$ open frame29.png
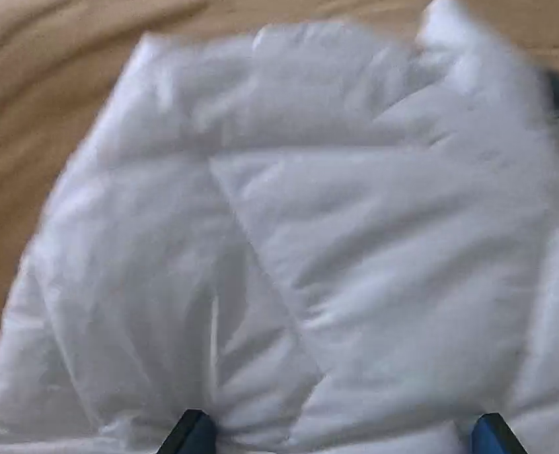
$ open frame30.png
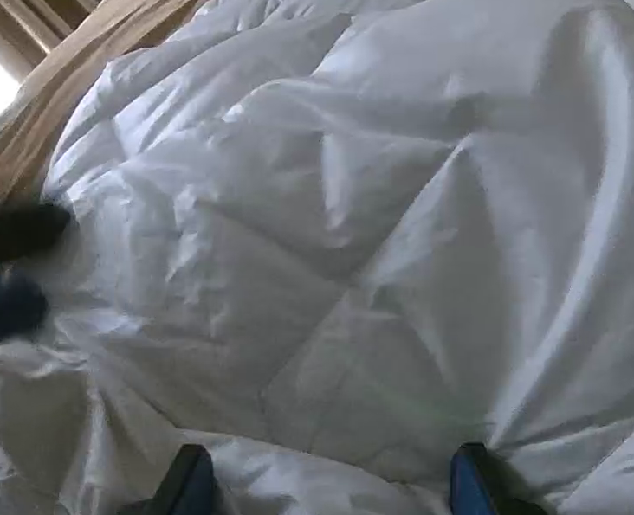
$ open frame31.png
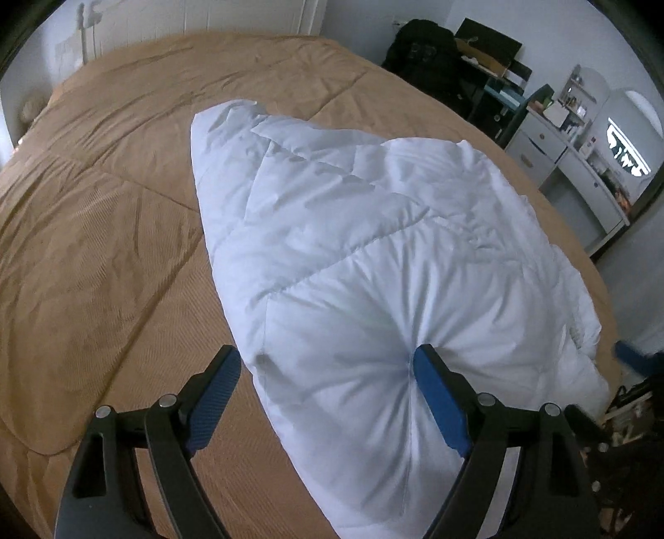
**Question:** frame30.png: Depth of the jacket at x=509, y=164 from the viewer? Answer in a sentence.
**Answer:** It's about 13.5 centimeters away.

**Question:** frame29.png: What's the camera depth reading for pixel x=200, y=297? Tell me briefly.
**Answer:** Roughly 12.2 centimeters from the viewpoint.

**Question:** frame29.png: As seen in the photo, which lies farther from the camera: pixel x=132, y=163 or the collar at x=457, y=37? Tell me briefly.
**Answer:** Probably the collar at x=457, y=37.

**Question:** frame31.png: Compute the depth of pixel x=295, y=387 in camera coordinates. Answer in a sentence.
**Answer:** The camera is 11.7 centimeters from pixel x=295, y=387.

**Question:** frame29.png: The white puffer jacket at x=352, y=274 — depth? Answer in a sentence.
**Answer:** The white puffer jacket at x=352, y=274 sits about 12.8 centimeters away.

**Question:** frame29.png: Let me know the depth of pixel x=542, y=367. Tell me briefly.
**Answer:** Roughly 11.5 centimeters.

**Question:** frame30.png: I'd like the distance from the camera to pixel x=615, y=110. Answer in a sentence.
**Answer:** It's about 12.6 centimeters away.

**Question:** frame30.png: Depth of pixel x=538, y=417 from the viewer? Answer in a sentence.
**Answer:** I'd estimate 11.1 centimeters.

